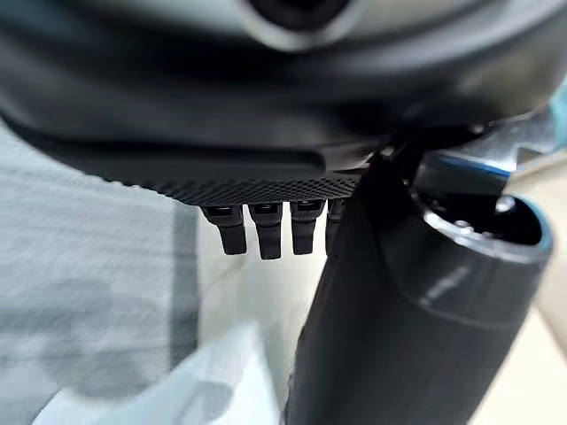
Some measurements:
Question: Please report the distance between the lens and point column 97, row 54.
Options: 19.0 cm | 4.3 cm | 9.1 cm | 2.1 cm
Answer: 4.3 cm

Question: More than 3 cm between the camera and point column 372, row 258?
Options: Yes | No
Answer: Yes

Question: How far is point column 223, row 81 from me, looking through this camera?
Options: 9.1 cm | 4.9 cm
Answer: 4.9 cm

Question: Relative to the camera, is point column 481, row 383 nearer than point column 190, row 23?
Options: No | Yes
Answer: No

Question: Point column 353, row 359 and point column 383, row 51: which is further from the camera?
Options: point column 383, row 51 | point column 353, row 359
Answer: point column 353, row 359

